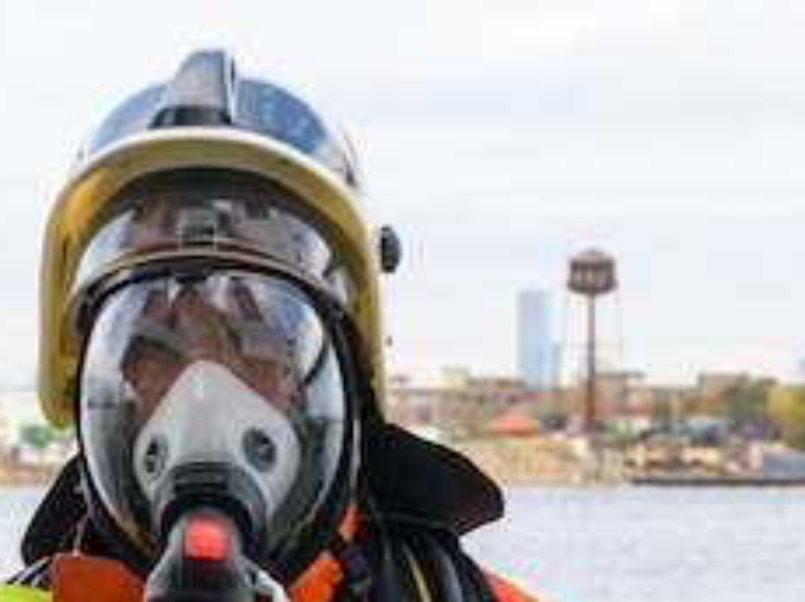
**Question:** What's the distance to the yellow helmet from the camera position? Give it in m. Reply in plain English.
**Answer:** Roughly 2.91 metres.

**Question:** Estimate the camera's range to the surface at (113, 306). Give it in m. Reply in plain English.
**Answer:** About 2.91 metres.

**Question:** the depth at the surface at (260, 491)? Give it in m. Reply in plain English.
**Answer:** I'd say 2.85 metres.

